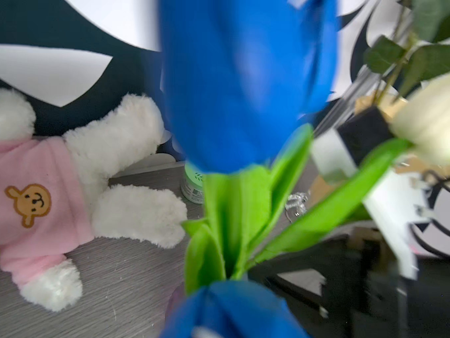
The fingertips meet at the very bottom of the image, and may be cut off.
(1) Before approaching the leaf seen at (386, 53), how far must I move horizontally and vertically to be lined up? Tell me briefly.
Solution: Approximately 162 mm to the right and 103 mm up.
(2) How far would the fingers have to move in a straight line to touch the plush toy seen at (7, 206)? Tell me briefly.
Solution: 237 mm from the fingertips.
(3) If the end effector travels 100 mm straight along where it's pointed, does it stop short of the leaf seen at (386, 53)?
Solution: Yes
